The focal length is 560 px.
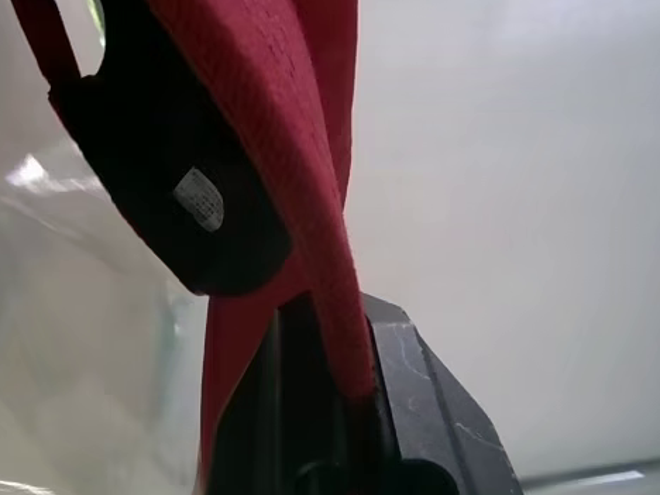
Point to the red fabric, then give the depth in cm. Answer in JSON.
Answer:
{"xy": [270, 98], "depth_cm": 6.0}

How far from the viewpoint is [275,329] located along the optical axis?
0.079 m

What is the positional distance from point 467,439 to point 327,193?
0.108 ft

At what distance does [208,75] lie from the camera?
0.195ft

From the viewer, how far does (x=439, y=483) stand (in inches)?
2.42

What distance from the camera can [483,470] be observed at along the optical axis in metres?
0.062

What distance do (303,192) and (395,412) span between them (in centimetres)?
2.8

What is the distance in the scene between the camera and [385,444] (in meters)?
0.063

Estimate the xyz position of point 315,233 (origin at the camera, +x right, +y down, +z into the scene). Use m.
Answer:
(-0.002, -0.001, 0.061)

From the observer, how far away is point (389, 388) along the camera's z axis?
6.8cm

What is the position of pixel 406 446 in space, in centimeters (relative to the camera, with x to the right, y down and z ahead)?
(0.9, 2.2, 6.2)

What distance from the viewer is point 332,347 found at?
66mm

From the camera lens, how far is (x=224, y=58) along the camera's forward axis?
0.193 feet
